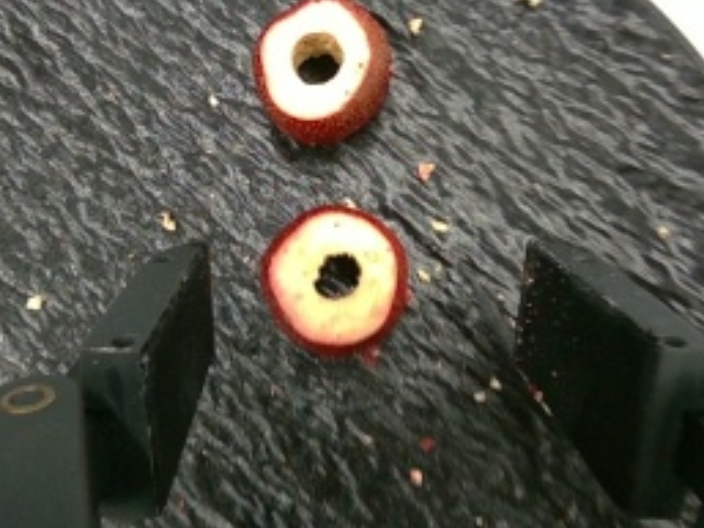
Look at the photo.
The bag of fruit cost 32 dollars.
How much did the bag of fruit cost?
32 dollars
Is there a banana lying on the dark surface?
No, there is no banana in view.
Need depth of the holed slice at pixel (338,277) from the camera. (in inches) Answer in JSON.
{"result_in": 4.8}
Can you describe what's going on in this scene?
Two pale, red-skinned pieces with holes through their centers sit on a dark, textured surface. Small crumbs and bits are scattered around them, and the dark fingers of a gripper reach in from the left and right.
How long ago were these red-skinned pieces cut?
I can't tell from the photo how long ago they were cut.
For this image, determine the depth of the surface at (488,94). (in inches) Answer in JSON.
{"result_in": 5.3}
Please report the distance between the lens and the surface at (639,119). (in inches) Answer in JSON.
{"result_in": 5.1}
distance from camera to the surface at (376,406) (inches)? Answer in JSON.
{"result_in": 5.3}
